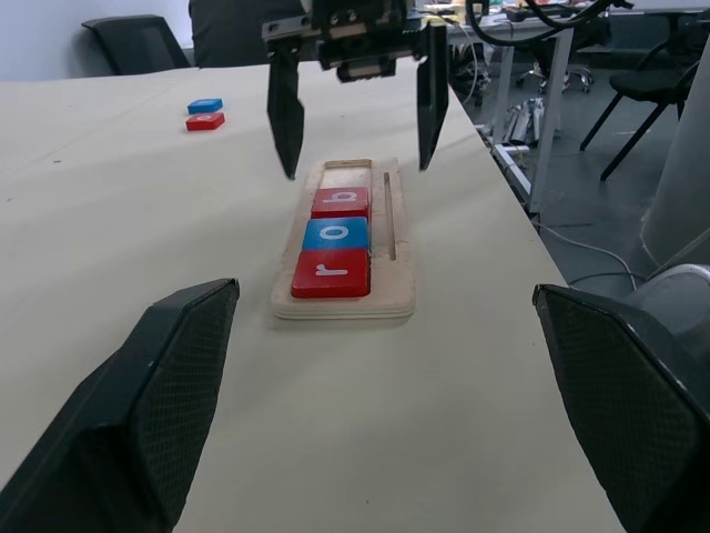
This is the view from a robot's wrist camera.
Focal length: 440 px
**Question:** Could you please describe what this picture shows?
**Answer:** A robot's gripper fingers frame a pale tabletop where a wooden tray holds red and blue tiles, with another black gripper above it and office furniture in the background.

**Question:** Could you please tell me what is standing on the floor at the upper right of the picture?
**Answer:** It is a black chair.

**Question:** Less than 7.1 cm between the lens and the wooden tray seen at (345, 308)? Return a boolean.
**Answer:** False

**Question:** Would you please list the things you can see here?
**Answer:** I can see a table, a wooden tray, red and blue tiles, black grippers, chairs and some cables.

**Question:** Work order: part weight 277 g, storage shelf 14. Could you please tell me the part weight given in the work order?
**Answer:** The part weight given is 277 g.

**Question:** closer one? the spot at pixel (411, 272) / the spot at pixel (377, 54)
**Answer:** The spot at pixel (411, 272)

